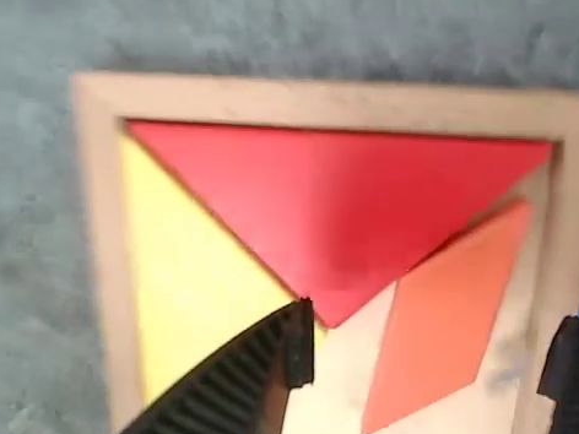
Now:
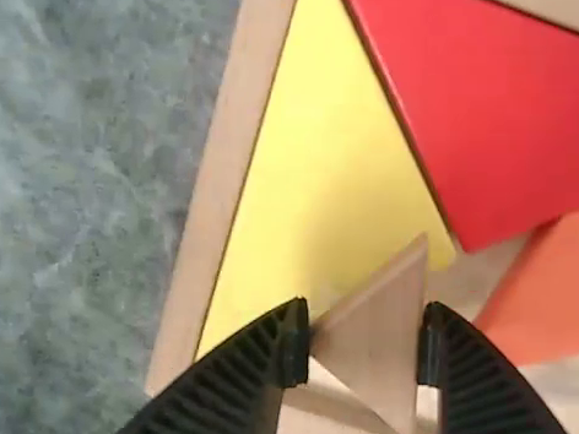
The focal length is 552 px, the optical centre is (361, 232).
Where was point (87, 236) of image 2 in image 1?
[40, 382]
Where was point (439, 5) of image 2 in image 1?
[234, 140]
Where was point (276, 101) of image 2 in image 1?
[138, 245]
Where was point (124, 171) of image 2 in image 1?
[51, 324]
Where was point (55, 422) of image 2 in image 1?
out of view
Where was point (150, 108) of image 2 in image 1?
[52, 273]
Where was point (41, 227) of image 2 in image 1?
[3, 384]
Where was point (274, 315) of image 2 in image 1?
on the gripper
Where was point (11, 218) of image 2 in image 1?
out of view
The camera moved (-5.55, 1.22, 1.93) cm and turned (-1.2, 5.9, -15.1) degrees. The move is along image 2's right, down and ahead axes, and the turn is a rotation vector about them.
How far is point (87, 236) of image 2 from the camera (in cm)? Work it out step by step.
Match in image 1: (40, 382)
Lens distortion: small
With the camera's turn undone = (40, 382) rotated by (1.2, -5.9, 15.1) degrees = (-69, 278)
Parallax in x = -69 − 87 = -156 px
Pixels from centre = -69 − 361 = -430 px
Depth = (focal length × move right − pixels from centre × move ahead) ÷ parallax = (552 × (-5.55) − (-430) × 1.93) ÷ (-156) = (-3063.6 − (-829.9)) ÷ (-156) = -2233.7 ÷ (-156) = 14.3 cm
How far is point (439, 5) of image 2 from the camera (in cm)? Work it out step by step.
Match in image 1: (234, 140)
Lens distortion: small
With the camera's turn undone = (234, 140) rotated by (1.2, -5.9, 15.1) degrees = (204, 87)
Parallax in x = 204 − 439 = -235 px
Pixels from centre = 204 − 361 = -157 px
Depth = (focal length × move right − pixels from centre × move ahead) ÷ parallax = (552 × (-5.55) − (-157) × 1.93) ÷ (-235) = (-3063.6 − (-303.01)) ÷ (-235) = -2760.59 ÷ (-235) = 11.7 cm
